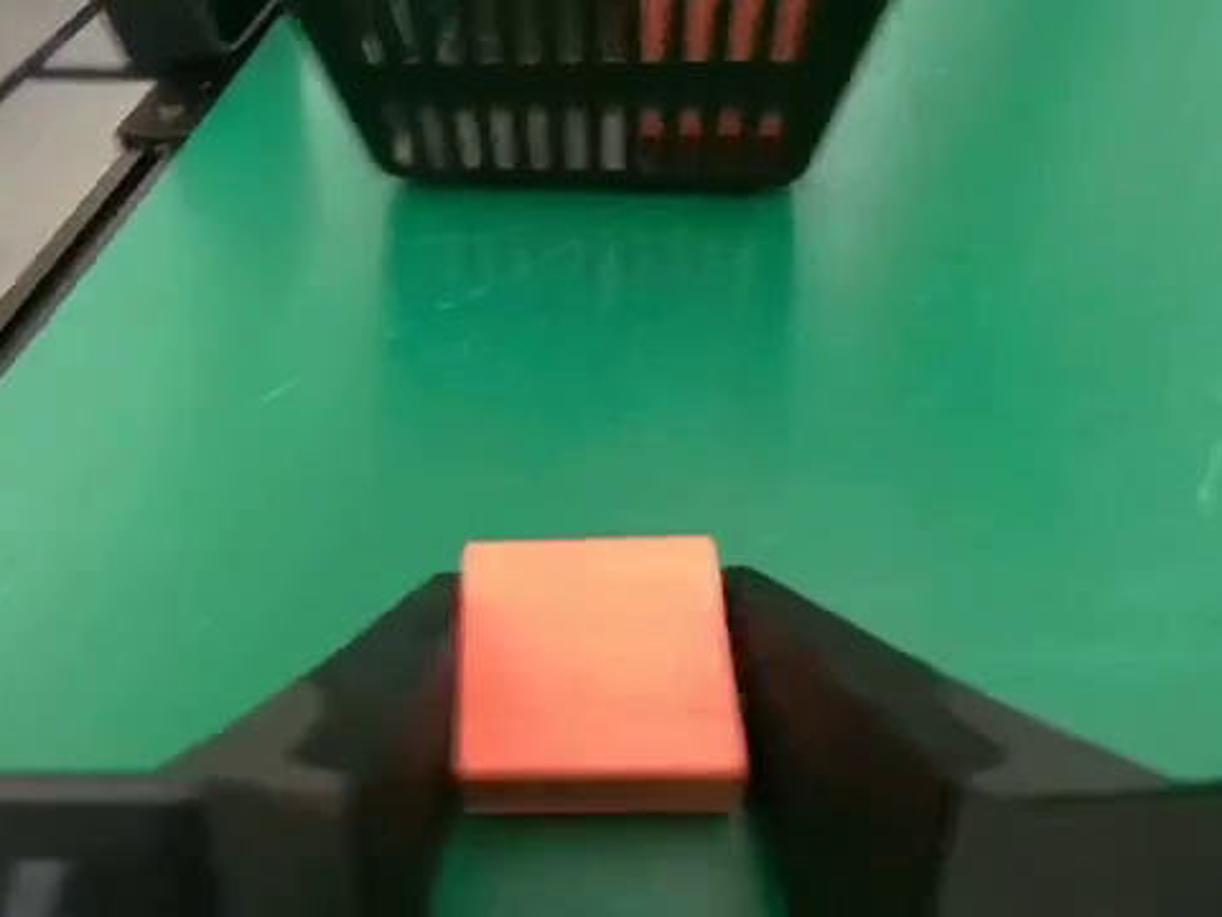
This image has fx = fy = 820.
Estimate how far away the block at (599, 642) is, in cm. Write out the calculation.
Physical size ≈ 3.1 cm
Endpoints: (599, 541), (599, 811)
Size in pixels = 811 − 541 = 270 px
Depth = focal length × physical size / size in pixels = 820 × 3.1 / 270 = 9.4 cm
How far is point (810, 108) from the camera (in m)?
0.142
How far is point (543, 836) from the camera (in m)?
0.094
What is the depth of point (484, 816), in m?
0.096
